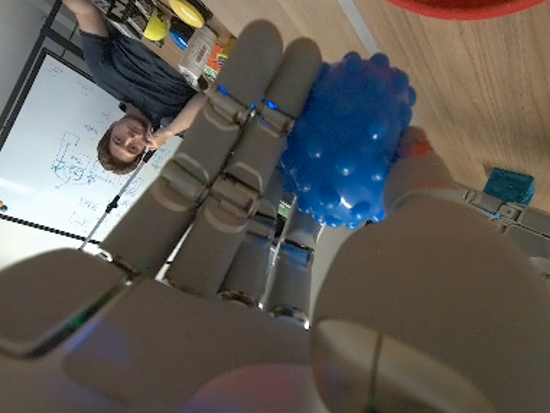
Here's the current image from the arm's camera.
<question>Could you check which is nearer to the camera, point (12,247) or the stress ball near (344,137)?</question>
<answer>stress ball near (344,137)</answer>
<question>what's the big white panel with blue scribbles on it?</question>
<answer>It's a whiteboard with writing and sketches in marker.</answer>
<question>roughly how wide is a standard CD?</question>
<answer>A standard CD is 12 cm across.</answer>
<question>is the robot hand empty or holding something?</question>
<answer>Holding something</answer>
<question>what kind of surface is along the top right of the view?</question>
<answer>It's a light wood-look surface with visible grain.</answer>
